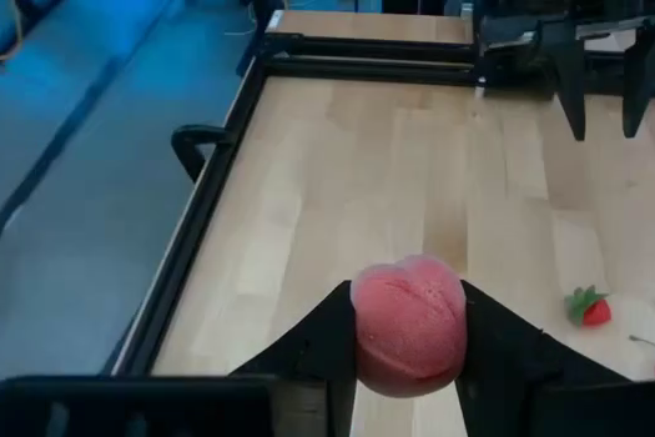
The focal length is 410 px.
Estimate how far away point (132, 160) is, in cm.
174.2
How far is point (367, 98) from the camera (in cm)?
57.3
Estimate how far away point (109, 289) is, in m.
1.403
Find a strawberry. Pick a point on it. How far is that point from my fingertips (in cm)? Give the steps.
Where the fingertips would meet: at (405, 300), depth ~ 11.0 cm
Strawberry: at (587, 305), depth ~ 36.7 cm
Ahead = object depth - fingertip depth = 36.7 - 11.0 = 25.7 cm
Right of the fingertips ~ 19.0 cm
Down from the fingertips ~ 5.0 cm
Distance = sqrt(ahead**2 + right**2 + down**2) = sqrt(25.7**2 + 19.0**2 + 5.0**2) = 32.3 cm
